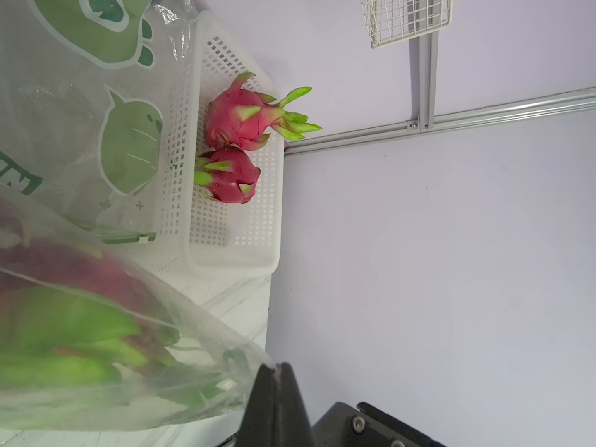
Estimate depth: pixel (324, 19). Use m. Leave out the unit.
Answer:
0.507
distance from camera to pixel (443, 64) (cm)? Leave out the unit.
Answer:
58.1
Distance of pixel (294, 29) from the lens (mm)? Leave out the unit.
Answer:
527
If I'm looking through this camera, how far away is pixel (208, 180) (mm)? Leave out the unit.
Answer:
431
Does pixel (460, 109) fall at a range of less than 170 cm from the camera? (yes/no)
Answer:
Yes.
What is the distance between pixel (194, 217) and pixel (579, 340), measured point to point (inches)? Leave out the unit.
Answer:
29.2
